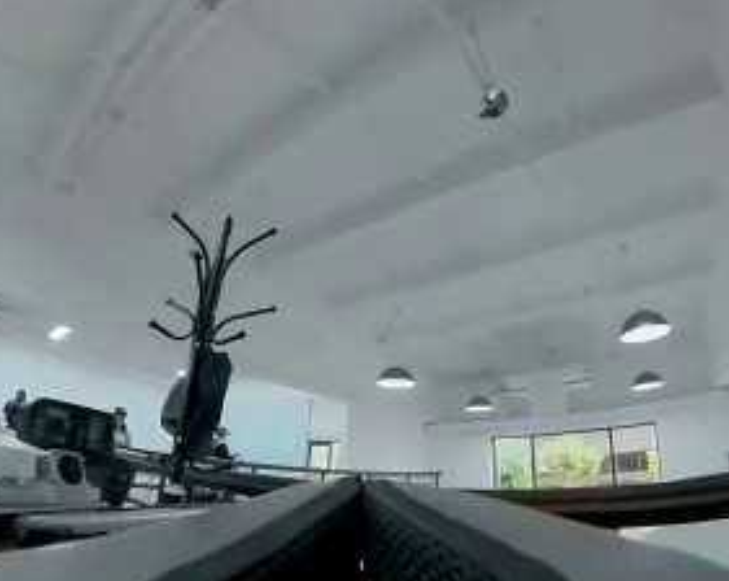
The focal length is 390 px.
From the camera, how far is the black coat stand at pixel (206, 296)?
127 cm
Which is nearer to us in this shot, the surface at (151, 182) or the surface at (206, 50)?
the surface at (206, 50)
Say the depth of the surface at (343, 120).
372 cm
